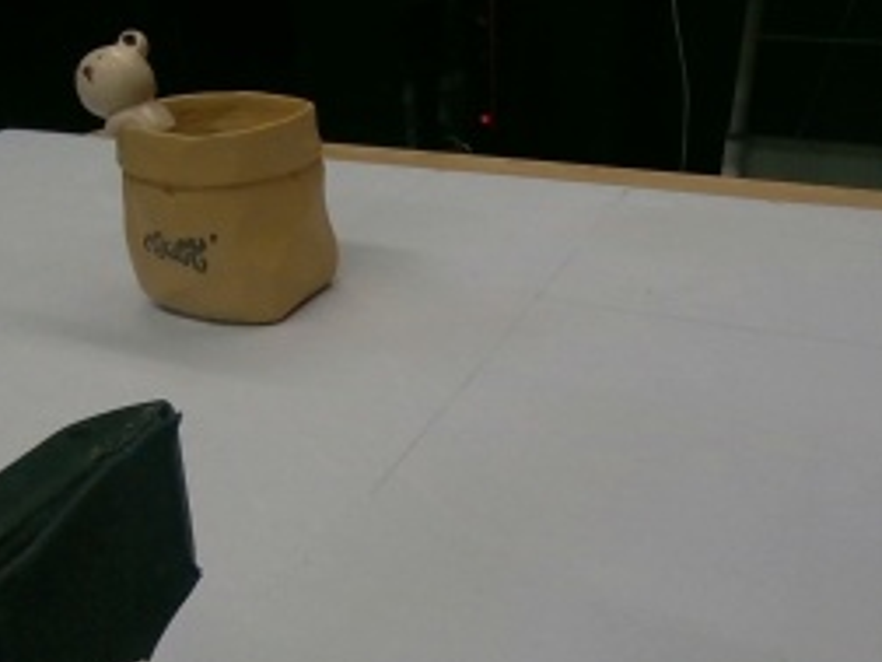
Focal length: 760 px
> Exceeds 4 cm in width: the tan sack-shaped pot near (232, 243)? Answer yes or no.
yes
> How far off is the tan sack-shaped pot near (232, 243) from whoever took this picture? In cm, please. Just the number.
28.8
